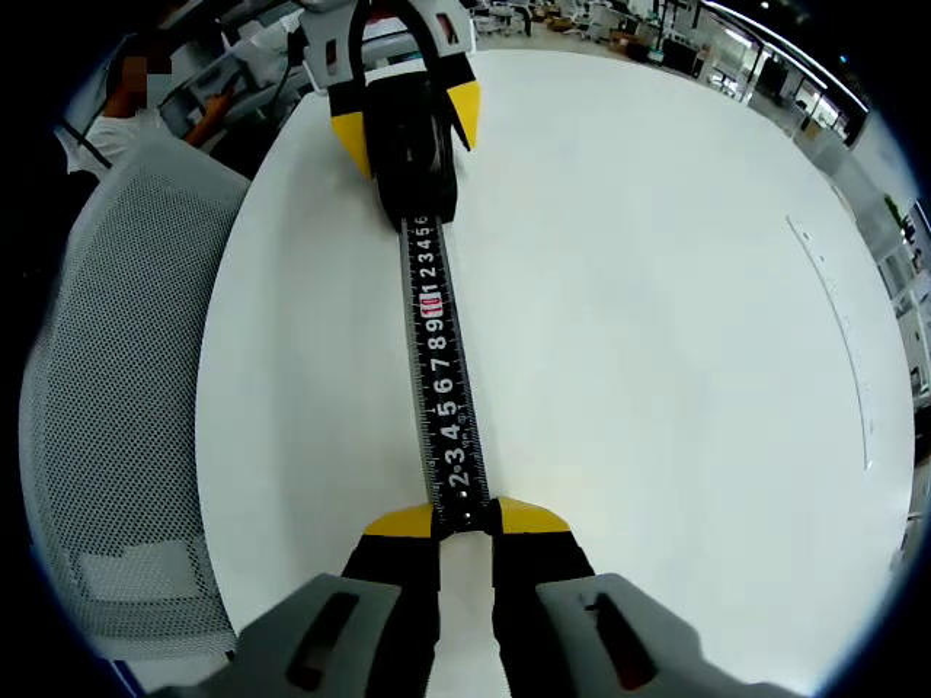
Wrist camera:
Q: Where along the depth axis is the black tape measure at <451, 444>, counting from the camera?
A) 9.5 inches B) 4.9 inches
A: B
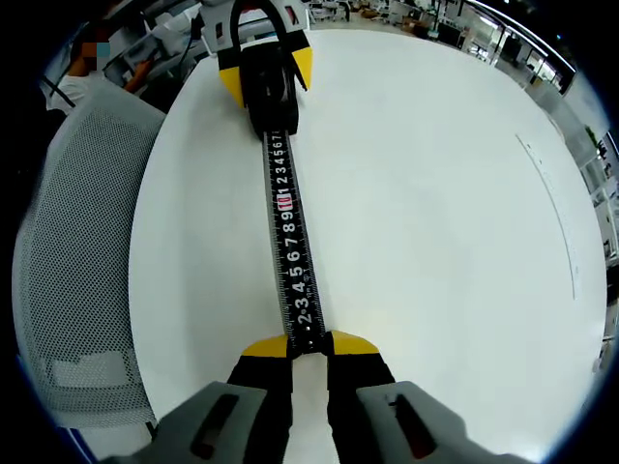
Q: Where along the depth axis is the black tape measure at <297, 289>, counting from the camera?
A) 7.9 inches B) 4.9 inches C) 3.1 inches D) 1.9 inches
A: B
